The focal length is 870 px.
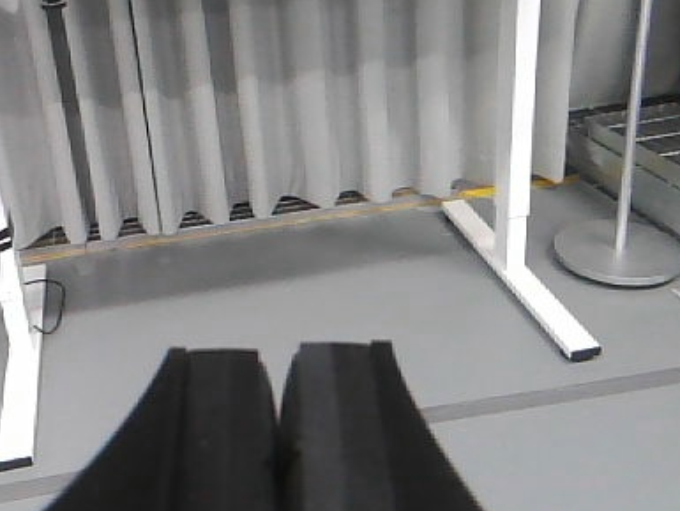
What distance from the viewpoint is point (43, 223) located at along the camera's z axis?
210.6 centimetres

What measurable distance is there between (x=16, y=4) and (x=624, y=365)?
4.753ft

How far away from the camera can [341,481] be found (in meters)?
0.094

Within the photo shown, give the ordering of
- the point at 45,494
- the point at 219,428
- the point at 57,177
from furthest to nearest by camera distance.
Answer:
the point at 57,177 → the point at 45,494 → the point at 219,428

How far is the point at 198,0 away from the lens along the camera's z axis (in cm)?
189.7

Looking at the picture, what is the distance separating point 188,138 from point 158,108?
0.399 feet

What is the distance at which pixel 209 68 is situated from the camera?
1981mm

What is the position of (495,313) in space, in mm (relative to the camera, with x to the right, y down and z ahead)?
(318, 118, 1836)

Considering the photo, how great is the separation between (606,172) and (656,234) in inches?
10.07

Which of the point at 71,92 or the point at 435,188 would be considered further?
the point at 435,188

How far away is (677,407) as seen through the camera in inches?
61.72

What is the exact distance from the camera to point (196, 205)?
7.138 feet

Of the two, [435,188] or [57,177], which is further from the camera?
[435,188]

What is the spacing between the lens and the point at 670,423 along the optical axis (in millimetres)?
1530

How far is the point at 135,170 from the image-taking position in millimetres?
2043

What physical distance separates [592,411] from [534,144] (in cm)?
94.2

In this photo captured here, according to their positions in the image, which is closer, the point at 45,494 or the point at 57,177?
the point at 45,494

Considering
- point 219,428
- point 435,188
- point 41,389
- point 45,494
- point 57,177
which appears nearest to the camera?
point 219,428

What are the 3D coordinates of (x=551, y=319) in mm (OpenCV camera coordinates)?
(415, 123, 1771)

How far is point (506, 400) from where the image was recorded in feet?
5.220

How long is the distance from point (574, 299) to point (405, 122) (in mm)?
636

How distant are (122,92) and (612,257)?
3.790ft

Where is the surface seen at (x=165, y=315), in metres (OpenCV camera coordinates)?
(-0.375, 0.130, 1.863)
